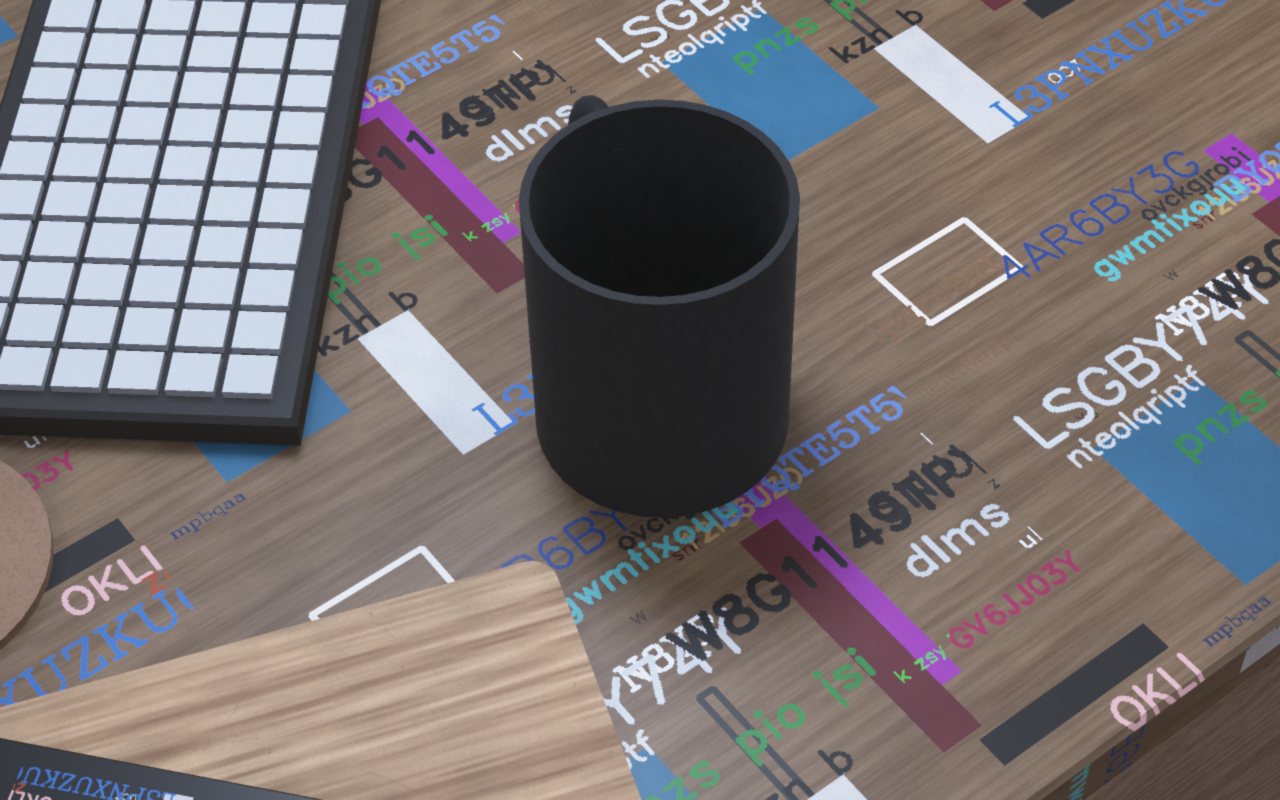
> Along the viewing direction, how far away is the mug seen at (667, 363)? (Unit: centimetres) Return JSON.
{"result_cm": 74.1}
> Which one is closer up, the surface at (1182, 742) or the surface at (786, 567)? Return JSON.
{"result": "surface at (786, 567)"}
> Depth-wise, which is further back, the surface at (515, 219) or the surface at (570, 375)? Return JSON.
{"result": "surface at (515, 219)"}
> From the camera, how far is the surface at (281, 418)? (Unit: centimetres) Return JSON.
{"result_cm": 81.2}
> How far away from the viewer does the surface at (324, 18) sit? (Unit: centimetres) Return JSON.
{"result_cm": 92.7}
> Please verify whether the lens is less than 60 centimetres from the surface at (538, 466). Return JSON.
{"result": false}
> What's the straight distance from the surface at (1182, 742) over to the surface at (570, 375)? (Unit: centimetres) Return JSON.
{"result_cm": 113.8}
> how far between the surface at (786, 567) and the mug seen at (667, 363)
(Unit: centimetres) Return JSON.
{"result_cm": 8.8}
